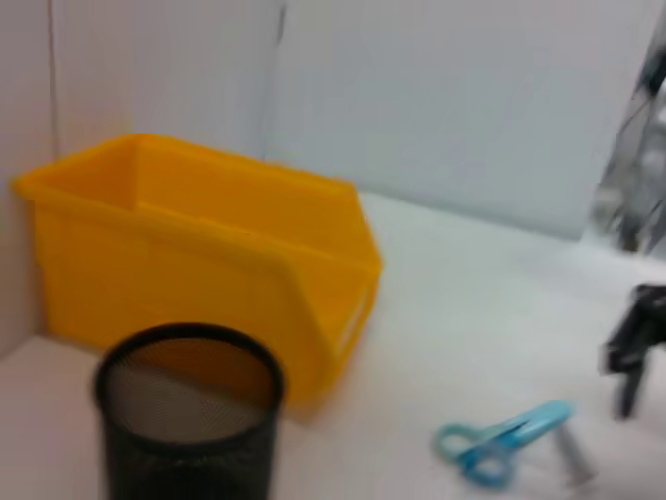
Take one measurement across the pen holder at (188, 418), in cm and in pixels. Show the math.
Physical span ~ 7.1 cm
Opposite edges: (100, 411), (279, 411)
Apparent span = 279 - 100 = 179 px
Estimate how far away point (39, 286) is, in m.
0.441
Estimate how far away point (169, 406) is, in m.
0.329
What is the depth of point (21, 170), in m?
0.398
